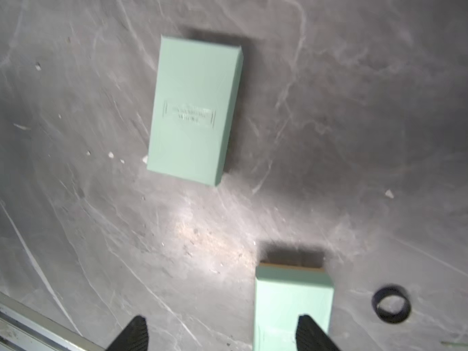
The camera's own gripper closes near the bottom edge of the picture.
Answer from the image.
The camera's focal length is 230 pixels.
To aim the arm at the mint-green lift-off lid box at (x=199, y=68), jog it 11 mm left and 92 mm up.
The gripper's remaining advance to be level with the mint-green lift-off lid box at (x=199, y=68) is 96 mm.
